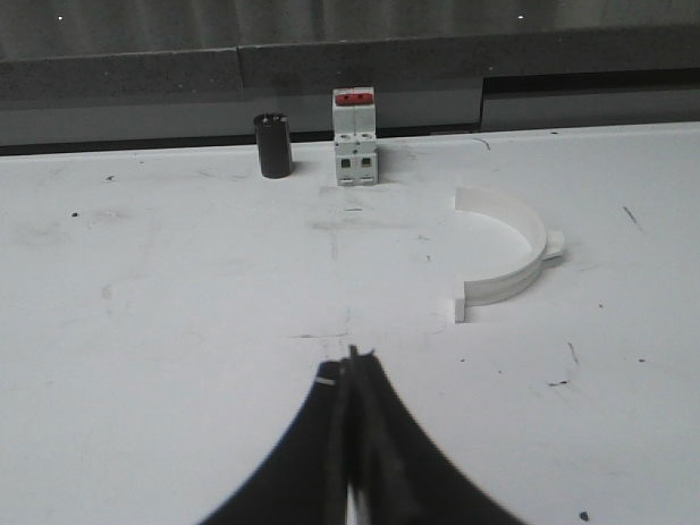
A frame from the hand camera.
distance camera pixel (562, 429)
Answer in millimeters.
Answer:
281 millimeters or so.
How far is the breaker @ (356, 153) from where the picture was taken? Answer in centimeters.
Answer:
The depth is 46.6 centimeters.
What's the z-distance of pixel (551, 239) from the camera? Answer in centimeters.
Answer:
38.8 centimeters or so.
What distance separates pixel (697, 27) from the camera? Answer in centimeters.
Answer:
I'd estimate 48.2 centimeters.
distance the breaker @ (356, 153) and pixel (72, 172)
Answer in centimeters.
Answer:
Best guess: 27.8 centimeters.
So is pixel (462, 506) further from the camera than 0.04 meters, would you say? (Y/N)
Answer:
Y
